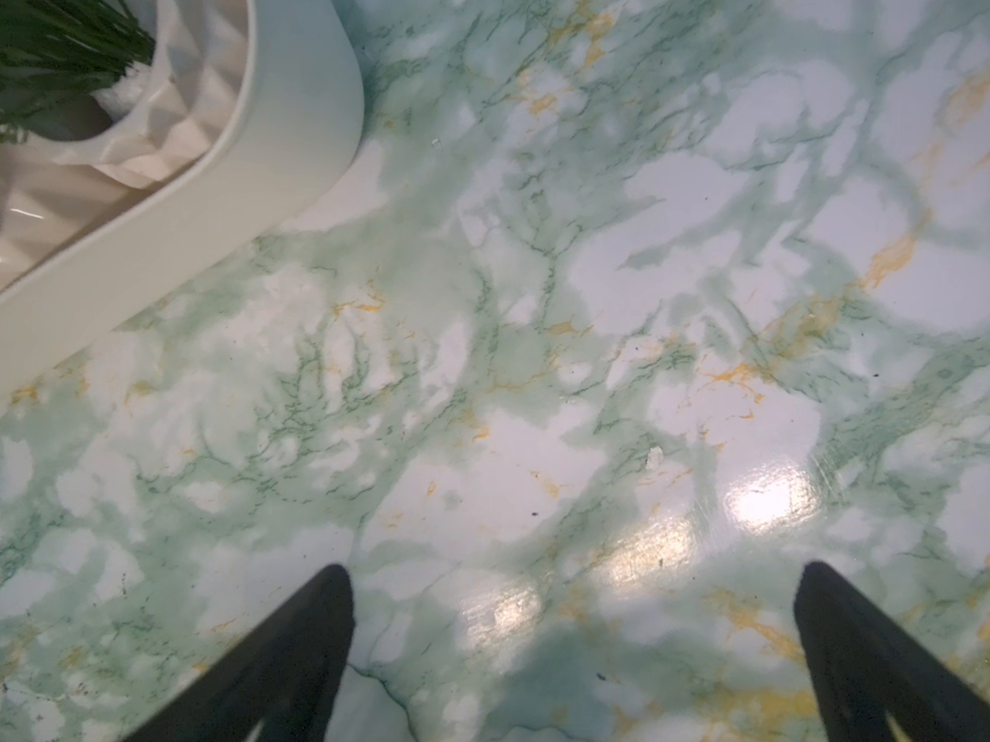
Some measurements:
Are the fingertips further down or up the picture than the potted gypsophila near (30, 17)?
down
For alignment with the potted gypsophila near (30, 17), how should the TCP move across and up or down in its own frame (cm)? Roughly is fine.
left: 14 cm, then up: 10 cm
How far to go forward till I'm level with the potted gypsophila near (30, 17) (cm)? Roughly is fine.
around 8 cm
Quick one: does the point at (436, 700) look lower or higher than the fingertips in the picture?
lower
